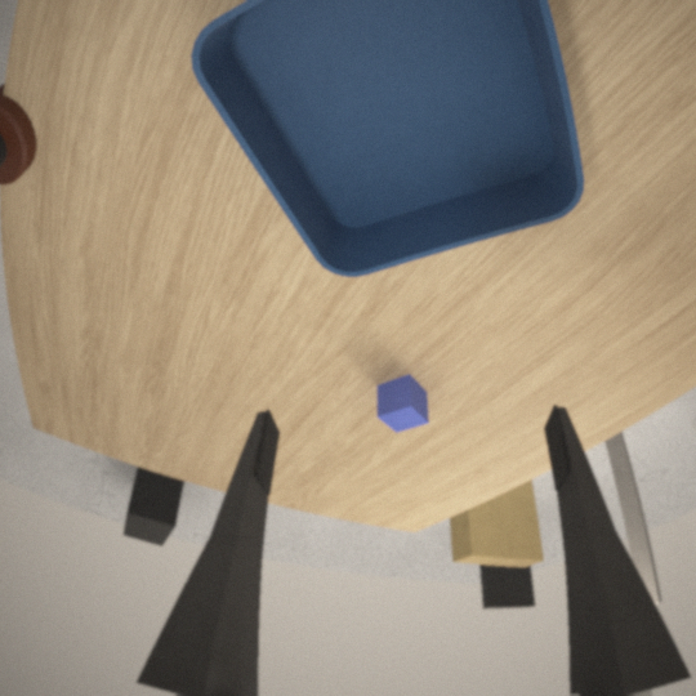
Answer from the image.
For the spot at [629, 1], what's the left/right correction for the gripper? Right by 6.3 inches
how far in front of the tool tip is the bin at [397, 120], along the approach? 10.4 inches
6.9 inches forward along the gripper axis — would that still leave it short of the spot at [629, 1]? Yep
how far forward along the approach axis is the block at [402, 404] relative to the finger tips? 9.3 inches
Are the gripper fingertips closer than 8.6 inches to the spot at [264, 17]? Nope
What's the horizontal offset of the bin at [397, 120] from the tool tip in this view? Left by 0.2 inches
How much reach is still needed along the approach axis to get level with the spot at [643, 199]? 10.8 inches
